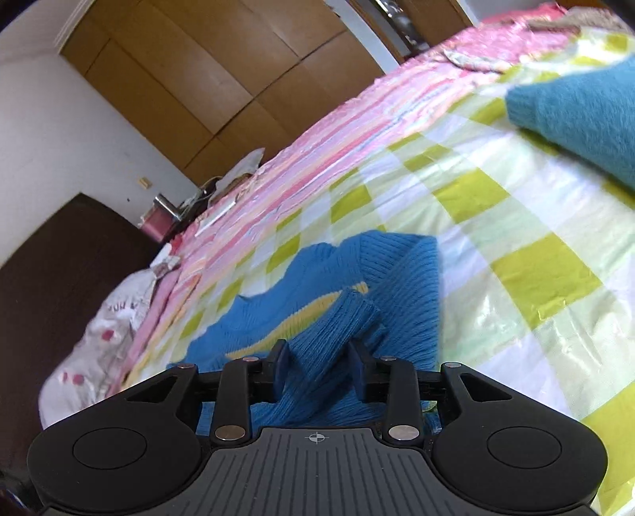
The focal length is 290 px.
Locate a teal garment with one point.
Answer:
(587, 107)

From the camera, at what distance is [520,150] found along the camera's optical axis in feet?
0.686

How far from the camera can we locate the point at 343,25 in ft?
4.988

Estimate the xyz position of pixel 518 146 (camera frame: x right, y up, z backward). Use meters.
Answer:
(0.188, 0.119, -0.212)

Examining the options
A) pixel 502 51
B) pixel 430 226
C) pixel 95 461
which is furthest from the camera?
pixel 502 51

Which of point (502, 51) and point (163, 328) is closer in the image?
point (502, 51)

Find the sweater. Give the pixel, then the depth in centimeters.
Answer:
[318,278], 26.3 centimeters

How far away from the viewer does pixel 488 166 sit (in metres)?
0.233

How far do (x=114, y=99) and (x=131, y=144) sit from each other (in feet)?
1.653

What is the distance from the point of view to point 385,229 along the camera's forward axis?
0.273 meters

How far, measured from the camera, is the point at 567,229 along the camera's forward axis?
0.143 m

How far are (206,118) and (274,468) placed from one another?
2.369 metres

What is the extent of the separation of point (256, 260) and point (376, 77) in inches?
77.59

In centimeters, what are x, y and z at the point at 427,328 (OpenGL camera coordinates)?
(6.2, -3.1, -15.9)

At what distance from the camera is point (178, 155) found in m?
2.087

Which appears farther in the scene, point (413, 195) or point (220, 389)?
point (413, 195)

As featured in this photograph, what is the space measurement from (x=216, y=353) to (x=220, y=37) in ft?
7.224

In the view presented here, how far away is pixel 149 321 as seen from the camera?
2.429 feet

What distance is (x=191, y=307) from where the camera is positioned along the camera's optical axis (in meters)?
0.575
